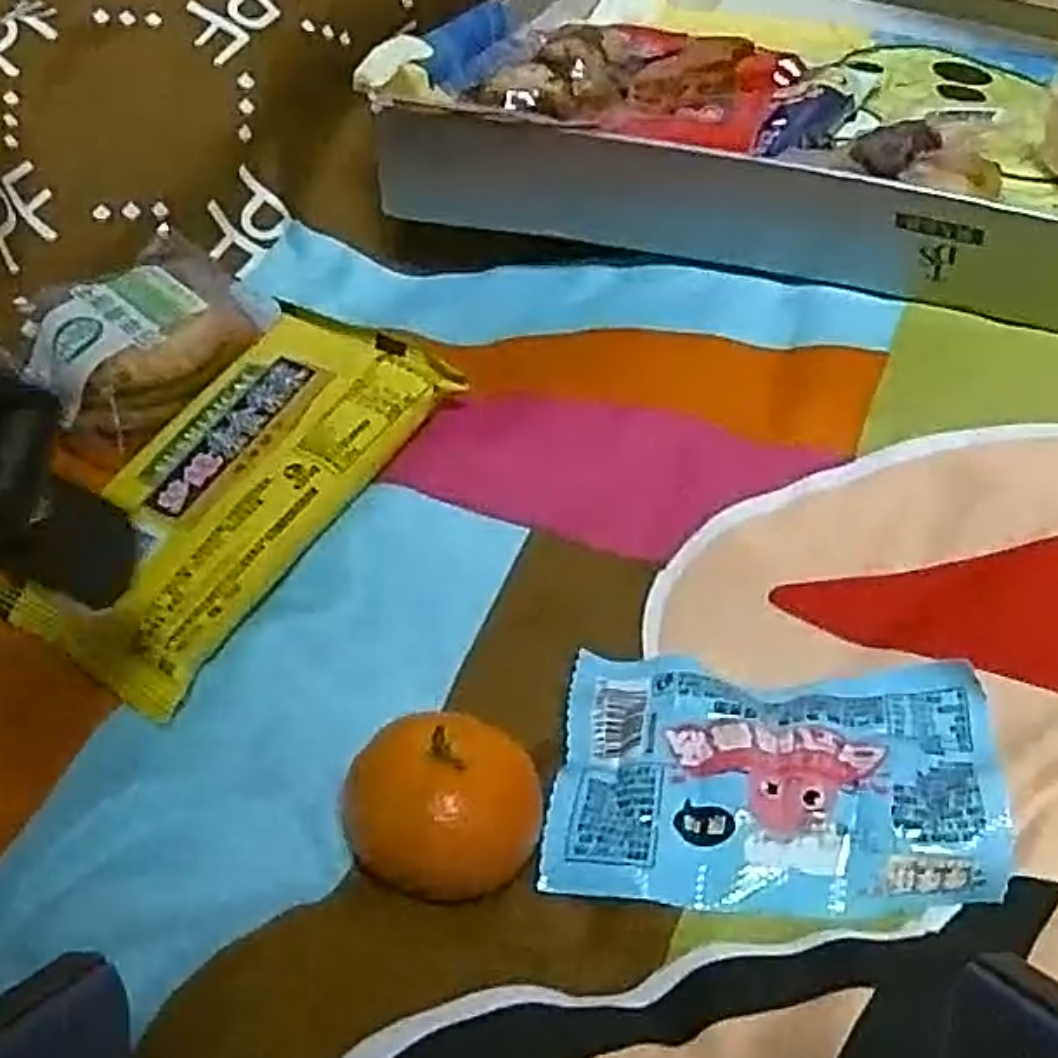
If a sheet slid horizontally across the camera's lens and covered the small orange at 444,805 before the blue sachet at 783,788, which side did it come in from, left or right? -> left
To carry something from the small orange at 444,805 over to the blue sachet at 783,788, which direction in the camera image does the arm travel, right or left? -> right
